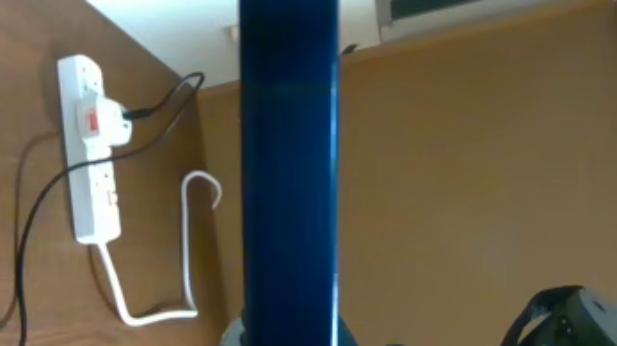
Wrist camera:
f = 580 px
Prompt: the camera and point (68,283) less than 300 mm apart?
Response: no

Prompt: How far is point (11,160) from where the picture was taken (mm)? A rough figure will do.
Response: 522 mm

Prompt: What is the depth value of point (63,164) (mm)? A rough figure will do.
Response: 604 mm

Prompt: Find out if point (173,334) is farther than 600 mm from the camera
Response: yes

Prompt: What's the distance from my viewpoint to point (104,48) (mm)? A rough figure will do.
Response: 750 mm

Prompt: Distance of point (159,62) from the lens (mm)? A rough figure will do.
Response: 938 mm

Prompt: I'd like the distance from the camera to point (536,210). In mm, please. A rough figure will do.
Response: 931 mm

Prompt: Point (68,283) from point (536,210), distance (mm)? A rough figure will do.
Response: 701 mm

